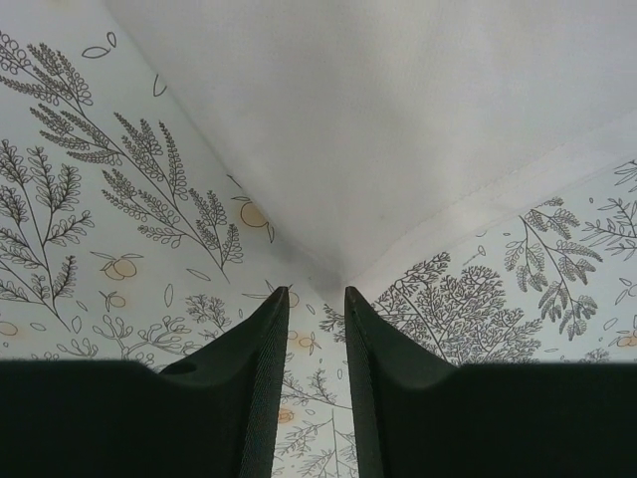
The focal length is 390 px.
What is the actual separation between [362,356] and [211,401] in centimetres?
4.5

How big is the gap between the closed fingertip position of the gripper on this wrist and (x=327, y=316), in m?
0.04

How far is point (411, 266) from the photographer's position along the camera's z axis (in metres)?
0.17

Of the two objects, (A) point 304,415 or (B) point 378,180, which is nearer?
(B) point 378,180

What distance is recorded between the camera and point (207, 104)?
0.12 metres

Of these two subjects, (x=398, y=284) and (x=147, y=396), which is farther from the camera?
(x=398, y=284)

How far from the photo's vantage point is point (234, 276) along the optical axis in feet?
0.55

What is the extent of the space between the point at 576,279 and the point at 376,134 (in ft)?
0.41

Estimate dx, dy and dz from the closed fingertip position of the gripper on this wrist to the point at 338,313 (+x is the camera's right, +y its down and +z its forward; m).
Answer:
(0.011, 0.014, 0.035)

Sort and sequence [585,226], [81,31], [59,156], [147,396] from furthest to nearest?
[585,226] > [59,156] > [81,31] > [147,396]

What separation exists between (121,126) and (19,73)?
3.0 cm

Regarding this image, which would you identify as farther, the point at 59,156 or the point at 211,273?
the point at 211,273

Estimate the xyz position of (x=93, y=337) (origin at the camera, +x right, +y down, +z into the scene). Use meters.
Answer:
(-0.106, 0.044, 0.182)

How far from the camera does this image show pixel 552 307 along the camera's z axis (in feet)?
0.63

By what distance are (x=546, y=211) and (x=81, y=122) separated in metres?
0.17

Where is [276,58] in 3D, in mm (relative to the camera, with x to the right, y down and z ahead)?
(-13, -56, 118)

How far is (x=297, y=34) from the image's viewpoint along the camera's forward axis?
0.12 meters

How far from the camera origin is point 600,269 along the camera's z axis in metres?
0.18

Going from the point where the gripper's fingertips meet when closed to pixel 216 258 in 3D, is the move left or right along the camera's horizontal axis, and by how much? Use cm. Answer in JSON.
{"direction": "left", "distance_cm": 4.1}

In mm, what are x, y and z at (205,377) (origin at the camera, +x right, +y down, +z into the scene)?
(-19, 22, 65)

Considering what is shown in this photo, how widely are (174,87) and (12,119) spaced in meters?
0.05

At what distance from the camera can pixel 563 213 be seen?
0.16 m

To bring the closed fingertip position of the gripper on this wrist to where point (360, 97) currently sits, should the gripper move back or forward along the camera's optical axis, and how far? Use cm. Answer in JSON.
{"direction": "back", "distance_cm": 2.2}

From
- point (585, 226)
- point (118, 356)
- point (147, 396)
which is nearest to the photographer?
point (147, 396)

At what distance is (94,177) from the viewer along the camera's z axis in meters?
0.14

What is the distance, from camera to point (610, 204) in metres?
0.16
